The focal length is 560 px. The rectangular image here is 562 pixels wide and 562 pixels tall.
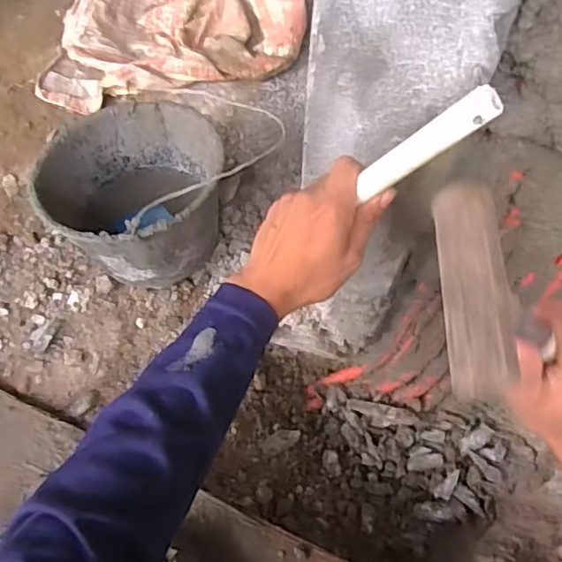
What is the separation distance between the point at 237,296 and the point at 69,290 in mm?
516

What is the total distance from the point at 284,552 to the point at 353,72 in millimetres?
549

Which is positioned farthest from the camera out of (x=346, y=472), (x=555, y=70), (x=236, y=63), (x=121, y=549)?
(x=236, y=63)

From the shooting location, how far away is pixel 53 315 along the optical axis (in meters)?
0.832

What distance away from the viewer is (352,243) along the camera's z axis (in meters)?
0.426

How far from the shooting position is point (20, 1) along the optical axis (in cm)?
114.1

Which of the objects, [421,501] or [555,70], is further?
[421,501]

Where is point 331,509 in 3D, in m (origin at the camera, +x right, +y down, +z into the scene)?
(0.074, 0.332, 0.819)

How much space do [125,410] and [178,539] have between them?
13.31 inches

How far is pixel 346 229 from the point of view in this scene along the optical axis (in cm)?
41.7

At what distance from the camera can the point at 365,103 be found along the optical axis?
1.400 feet

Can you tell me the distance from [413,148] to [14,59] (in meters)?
0.952

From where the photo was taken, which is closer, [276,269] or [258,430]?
[276,269]

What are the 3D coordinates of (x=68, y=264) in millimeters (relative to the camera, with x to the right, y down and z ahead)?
(-332, -26, 878)

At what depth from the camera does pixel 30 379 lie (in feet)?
2.586

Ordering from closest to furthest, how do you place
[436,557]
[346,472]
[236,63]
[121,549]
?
1. [121,549]
2. [436,557]
3. [346,472]
4. [236,63]

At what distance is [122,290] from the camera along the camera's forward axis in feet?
2.812

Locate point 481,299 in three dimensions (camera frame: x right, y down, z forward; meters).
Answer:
(0.096, 0.009, 0.269)

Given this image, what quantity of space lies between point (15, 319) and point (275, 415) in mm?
416

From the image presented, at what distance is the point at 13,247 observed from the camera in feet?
2.919

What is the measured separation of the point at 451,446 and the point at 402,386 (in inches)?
4.61

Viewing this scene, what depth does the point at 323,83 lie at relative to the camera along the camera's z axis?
419 mm

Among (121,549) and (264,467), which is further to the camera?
(264,467)
